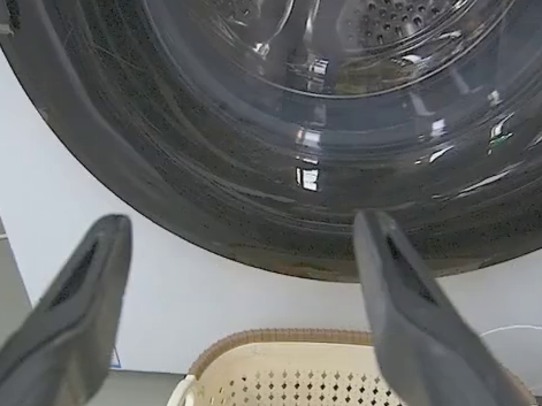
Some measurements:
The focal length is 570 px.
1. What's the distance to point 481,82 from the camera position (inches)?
16.3 in
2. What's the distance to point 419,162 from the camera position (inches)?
16.5 in
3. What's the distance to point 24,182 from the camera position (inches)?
18.8 in
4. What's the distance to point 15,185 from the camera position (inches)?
18.9 in
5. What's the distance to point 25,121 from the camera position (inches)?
17.3 in
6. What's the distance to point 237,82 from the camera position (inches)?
17.4 in
